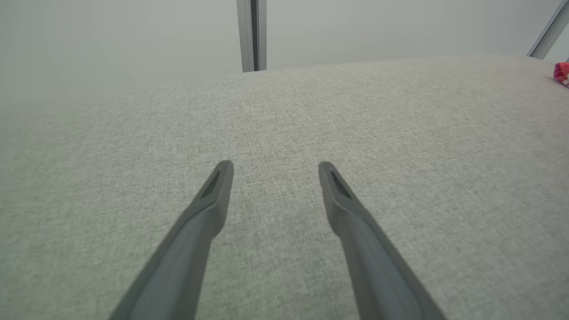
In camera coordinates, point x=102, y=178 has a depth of fourteen centimetres.
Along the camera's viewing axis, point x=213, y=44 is fifty centimetres out.
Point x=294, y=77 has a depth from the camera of twenty-six centimetres.
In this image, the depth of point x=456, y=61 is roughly thirty-four centimetres.
